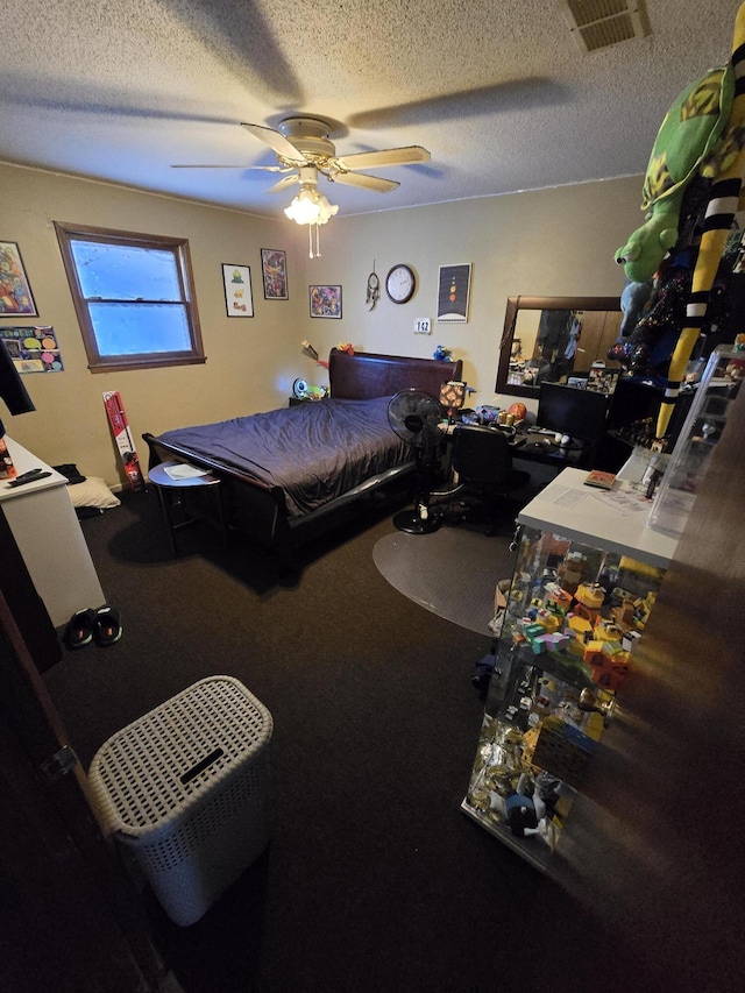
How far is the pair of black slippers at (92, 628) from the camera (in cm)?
202.7
